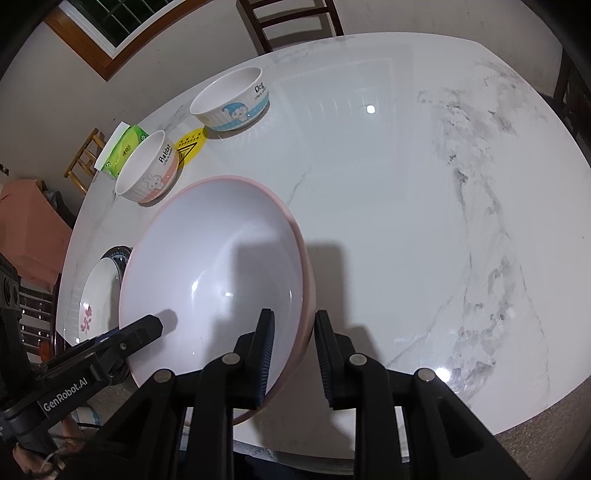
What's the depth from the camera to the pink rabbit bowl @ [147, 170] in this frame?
roughly 229 millimeters
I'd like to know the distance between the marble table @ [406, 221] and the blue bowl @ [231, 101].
roughly 229 millimeters
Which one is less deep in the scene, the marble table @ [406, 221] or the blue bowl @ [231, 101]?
the marble table
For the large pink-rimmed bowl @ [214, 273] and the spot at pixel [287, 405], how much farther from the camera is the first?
roughly 31 millimeters
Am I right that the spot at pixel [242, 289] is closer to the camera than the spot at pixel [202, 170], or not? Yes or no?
yes
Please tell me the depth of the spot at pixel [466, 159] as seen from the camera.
roughly 160 millimeters
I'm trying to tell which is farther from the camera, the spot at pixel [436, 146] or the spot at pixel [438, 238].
the spot at pixel [436, 146]
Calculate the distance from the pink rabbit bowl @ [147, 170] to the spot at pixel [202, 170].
roughly 77 millimeters
